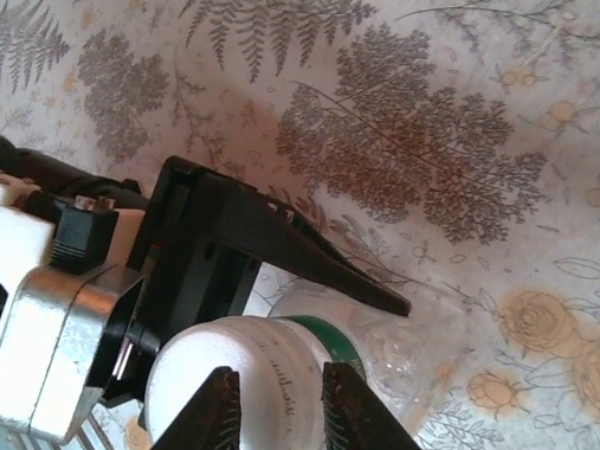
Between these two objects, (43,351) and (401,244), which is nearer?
(43,351)

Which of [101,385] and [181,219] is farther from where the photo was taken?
[181,219]

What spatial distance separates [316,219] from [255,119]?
0.271 feet

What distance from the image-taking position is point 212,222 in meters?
0.167

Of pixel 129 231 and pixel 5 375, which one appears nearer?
pixel 5 375

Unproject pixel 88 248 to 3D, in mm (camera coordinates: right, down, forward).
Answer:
(-54, 6, 115)

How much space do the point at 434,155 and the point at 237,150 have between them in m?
0.128

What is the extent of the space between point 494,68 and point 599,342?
14.0 cm

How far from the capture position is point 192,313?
6.99 inches

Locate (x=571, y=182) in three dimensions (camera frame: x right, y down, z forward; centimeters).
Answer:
(12.5, -1.9, 21.9)

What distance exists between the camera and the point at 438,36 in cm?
25.6

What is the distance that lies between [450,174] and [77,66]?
0.338 meters

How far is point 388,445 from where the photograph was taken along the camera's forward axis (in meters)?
0.061

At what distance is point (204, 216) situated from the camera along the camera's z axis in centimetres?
16.8

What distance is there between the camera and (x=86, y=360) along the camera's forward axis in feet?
0.346

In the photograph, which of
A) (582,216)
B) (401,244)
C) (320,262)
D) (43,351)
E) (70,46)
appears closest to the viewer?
(43,351)

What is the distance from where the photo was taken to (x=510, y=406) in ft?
0.713

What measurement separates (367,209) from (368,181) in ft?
0.051

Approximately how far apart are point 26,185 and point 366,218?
0.590ft

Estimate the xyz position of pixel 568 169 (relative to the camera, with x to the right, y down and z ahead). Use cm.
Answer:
(12.4, -2.6, 22.0)

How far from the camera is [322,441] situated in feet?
0.330

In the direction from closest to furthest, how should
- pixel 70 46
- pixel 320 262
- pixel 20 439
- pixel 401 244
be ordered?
pixel 320 262
pixel 401 244
pixel 20 439
pixel 70 46

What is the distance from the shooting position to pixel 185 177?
0.173m
